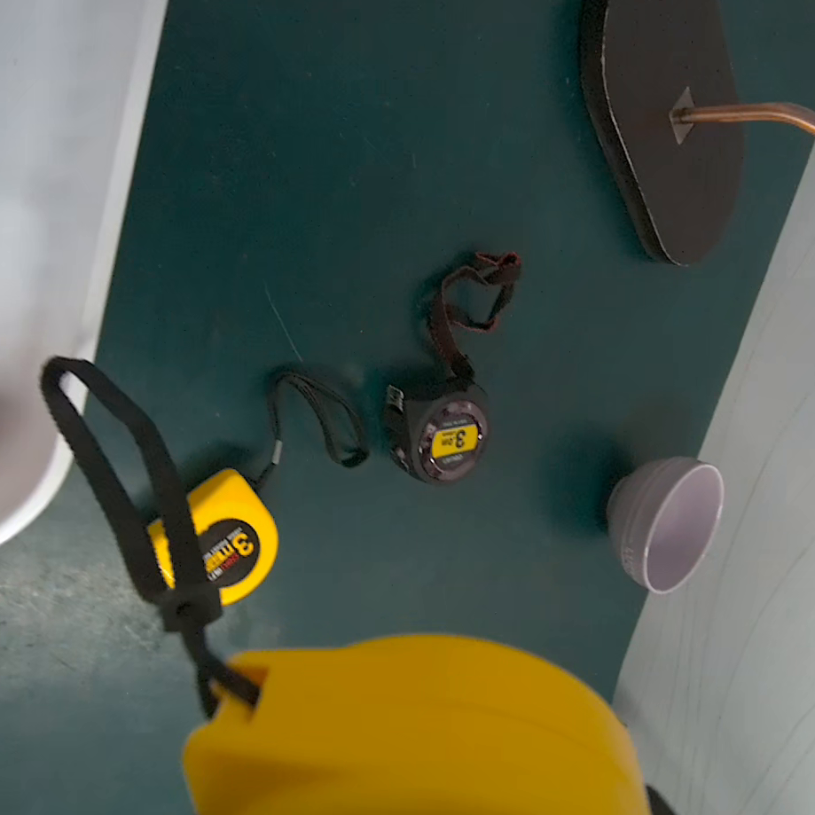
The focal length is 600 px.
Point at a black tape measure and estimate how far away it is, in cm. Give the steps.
Position in the image: (437, 411)
Endpoints: (423, 479), (468, 261)
Size in the image = sqrt((468 - 423)**2 + (479 - 261)**2) = 223 px
Actual size ~ 12.5 cm
Depth = focal length * actual size / size in the image = 600 * 12.5 / 223 = 33.6 cm
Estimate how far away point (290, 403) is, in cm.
32.0
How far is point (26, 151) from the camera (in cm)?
22.1
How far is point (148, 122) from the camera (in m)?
0.242
